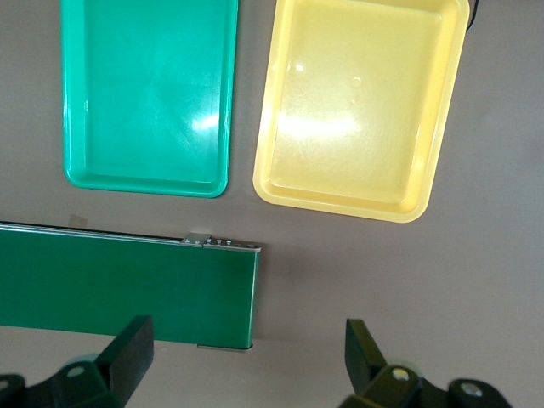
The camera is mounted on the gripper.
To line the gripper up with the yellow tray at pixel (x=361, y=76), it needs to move 6 in to the right.
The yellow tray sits 19 in from the camera.
